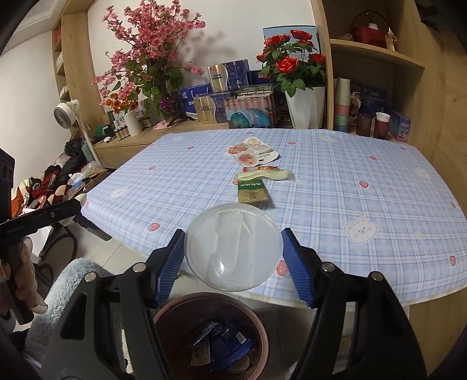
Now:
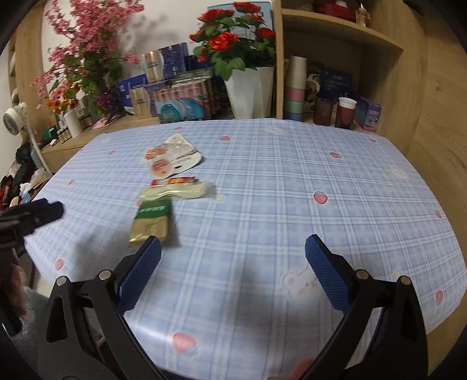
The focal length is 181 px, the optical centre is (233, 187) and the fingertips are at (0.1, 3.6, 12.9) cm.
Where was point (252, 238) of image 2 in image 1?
[323, 204]
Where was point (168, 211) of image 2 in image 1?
[263, 186]
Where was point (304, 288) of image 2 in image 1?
[358, 233]
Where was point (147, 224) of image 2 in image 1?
[250, 193]
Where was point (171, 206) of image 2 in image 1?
[263, 184]
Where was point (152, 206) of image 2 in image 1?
[249, 183]
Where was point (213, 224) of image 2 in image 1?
[296, 196]
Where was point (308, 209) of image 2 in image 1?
[356, 190]
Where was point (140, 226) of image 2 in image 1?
[245, 193]
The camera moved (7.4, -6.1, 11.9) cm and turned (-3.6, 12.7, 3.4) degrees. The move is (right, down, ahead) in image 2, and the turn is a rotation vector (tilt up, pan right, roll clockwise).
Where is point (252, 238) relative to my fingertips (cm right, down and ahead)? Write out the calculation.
Same point in image 1: (323, 204)
Lens distortion: small
With the camera's turn undone = (323, 204) rotated by (3.6, -12.7, -3.4) degrees = (278, 188)
Shift in y = 188 - 238 = -50 px
Pixels from centre = 188 - 187 = 1 px
Depth = (focal length * move down - pixels from centre * move ahead) / shift = (181 * (-6.1) - 1 * 11.9) / (-50) = (-1104.1 - 11.9) / (-50) = -1116 / (-50) = 22.3 cm
Right of the camera ~ 2.4 cm
Down from the camera ~ 6.5 cm
From the fingertips = (right, down, depth) - fingertips = (2.4, 6.5, 22.3) - (0.1, 3.6, 12.9) = (2.3, 2.9, 9.4) cm
Between the fingers? no
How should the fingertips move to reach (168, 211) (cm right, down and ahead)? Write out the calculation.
Same point in image 1: (263, 186)
Lens distortion: too large to triangulate
Estimated depth ~ 25.0 cm
Right of the camera ~ -9.6 cm
Down from the camera ~ 3.5 cm
From the fingertips = (right, down, depth) - fingertips = (-9.6, 3.5, 25.0) - (0.1, 3.6, 12.9) = (-9.7, -0.1, 12.1) cm
Between the fingers? no
